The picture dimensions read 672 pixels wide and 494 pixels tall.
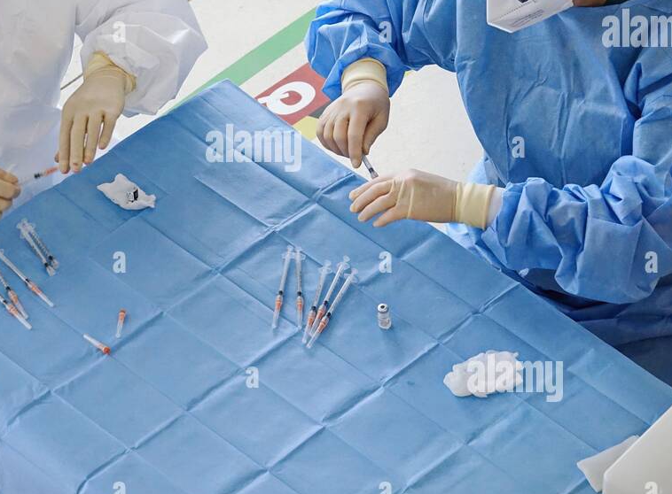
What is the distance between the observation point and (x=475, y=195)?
2.15 metres

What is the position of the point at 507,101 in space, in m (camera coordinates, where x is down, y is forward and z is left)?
(-0.26, 2.33, -0.30)

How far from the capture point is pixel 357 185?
7.32 ft

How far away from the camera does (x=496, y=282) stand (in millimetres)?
2122

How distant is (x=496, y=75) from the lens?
232 cm

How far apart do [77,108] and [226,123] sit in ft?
0.88

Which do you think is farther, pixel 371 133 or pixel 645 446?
pixel 371 133

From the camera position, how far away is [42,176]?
8.28ft

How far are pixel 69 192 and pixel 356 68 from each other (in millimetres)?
577

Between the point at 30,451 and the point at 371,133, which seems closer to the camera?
the point at 30,451

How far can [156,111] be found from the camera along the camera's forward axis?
8.21 feet

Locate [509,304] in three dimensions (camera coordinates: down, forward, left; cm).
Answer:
(9, 210, -27)

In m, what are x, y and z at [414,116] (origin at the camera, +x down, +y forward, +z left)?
(-0.35, 3.52, -0.21)

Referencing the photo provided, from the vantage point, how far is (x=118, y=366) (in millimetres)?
1986

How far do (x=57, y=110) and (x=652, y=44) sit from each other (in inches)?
45.3

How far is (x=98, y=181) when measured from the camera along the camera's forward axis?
224cm

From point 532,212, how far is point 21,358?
2.71 feet

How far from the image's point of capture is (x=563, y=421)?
1.96m

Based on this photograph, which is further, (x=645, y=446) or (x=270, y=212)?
(x=270, y=212)

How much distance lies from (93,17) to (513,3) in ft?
2.70

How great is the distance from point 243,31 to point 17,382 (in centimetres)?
193
